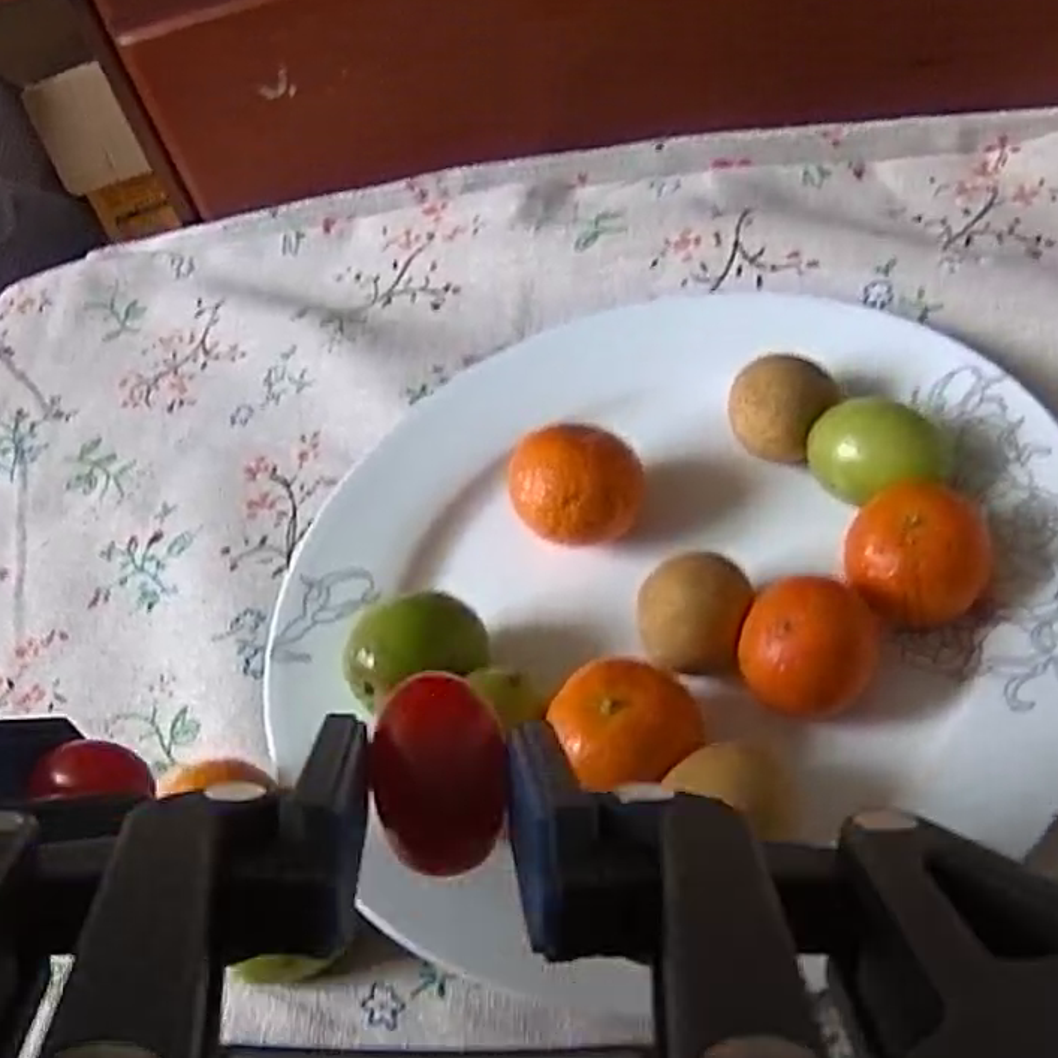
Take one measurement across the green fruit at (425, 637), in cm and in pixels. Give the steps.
Real span ≈ 3.3 cm
Opposite edges: (344, 670), (477, 617)
Apparent span = √((477 − 344)² + (670 − 617)²) = 143 px
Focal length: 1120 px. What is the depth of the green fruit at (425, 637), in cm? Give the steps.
Distance = focal length × real span / apparent span = 1120 × 3.3 / 143 = 25.8 cm
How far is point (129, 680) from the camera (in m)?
0.31
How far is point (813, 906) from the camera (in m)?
0.09
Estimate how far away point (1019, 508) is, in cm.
23.5
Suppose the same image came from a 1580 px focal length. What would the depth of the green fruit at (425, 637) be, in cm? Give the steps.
Distance = focal length × real span / apparent span = 1580 × 3.3 / 143 = 36.5 cm
